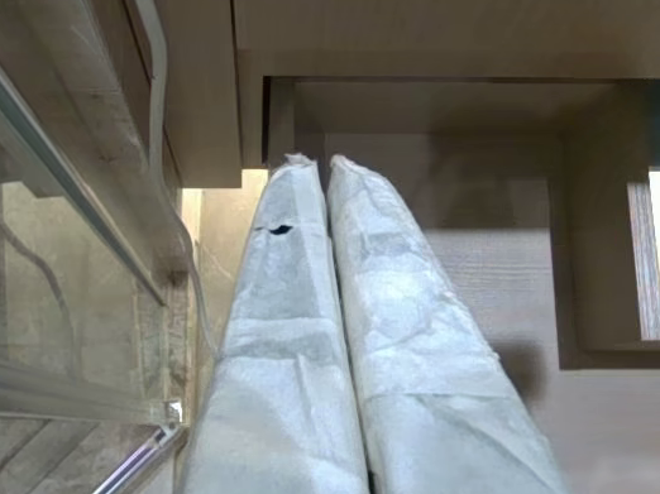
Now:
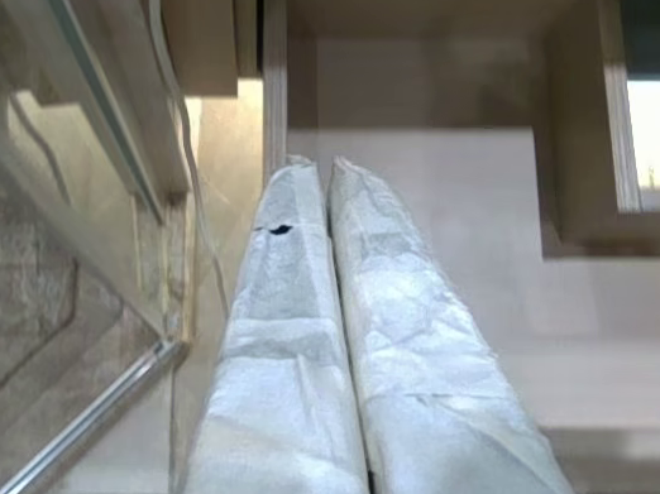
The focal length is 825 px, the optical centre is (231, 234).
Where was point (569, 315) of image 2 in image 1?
[586, 430]
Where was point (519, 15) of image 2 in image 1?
[537, 114]
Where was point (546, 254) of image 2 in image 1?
[563, 364]
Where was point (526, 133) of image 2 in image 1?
[542, 234]
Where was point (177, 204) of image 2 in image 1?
[179, 283]
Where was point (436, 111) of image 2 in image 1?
[450, 211]
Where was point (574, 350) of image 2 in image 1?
[591, 468]
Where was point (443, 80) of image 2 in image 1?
[457, 177]
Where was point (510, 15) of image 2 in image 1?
[528, 114]
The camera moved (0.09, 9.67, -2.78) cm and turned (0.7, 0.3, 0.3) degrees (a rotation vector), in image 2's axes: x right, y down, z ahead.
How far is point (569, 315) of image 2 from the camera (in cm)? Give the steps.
Match in image 1: (586, 430)
Lens distortion: small
Without the rotation = (586, 430) rotated by (-0.7, -0.3, -0.3) degrees = (583, 438)
Shift in y = 438 - 315 = 123 px
Pixels from centre = 438 - 234 = 204 px
Depth = (focal length * move down - pixels from centre * move ahead) / shift = (825 * 9.67 - 204 * (-2.78)) / 123 = (7977.75 - (-567.12)) / 123 = 8544.87 / 123 = 69.5 cm
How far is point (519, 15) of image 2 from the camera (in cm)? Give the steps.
Match in image 1: (537, 114)
Lens distortion: small
Without the rotation = (537, 114) rotated by (-0.7, -0.3, -0.3) degrees = (531, 123)
Shift in y = 123 - 15 = 108 px
Pixels from centre = 123 - 234 = -111 px
Depth = (focal length * move down - pixels from centre * move ahead) / shift = (825 * 9.67 - (-111) * (-2.78)) / 108 = (7977.75 - 308.58) / 108 = 7669.17 / 108 = 71.0 cm
